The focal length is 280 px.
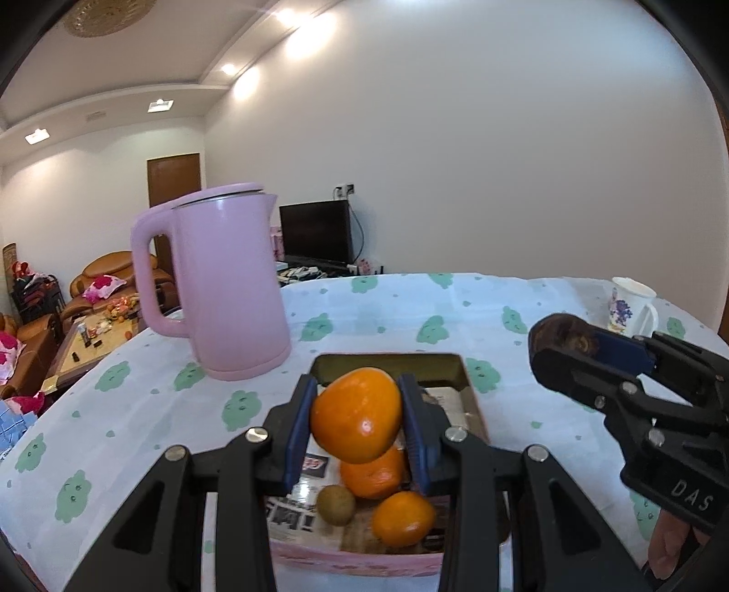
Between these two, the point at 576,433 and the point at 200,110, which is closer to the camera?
the point at 576,433

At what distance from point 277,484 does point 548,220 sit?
4.827 ft

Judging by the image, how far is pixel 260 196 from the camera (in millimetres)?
295

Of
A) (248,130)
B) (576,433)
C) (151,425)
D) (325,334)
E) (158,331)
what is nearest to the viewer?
(576,433)

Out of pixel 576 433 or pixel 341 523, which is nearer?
pixel 341 523

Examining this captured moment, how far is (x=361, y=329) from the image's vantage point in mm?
425

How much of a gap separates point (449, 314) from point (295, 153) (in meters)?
2.21

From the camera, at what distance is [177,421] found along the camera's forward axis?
0.773ft

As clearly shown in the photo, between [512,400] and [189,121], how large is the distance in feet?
16.16

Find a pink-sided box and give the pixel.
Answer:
(365,563)

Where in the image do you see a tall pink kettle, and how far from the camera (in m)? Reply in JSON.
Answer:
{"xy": [219, 281], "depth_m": 0.283}

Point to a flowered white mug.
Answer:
(630, 303)

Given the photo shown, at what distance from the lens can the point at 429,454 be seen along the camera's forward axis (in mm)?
71

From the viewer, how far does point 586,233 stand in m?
0.95

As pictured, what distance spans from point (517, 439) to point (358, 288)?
33.0 cm

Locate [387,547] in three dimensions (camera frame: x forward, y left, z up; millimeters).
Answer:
(130, -19, -151)

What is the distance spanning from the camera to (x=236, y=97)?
239.6cm

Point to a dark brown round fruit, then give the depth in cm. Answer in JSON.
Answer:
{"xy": [558, 329], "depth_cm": 10.5}

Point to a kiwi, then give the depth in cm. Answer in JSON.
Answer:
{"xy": [335, 504], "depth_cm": 14.5}

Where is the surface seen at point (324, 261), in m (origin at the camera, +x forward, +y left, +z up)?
(2.011, 0.242, 0.366)

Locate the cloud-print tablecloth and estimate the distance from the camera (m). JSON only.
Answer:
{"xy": [136, 410], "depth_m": 0.236}

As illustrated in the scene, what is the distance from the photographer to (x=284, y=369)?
0.34 meters

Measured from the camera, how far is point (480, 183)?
1239 mm
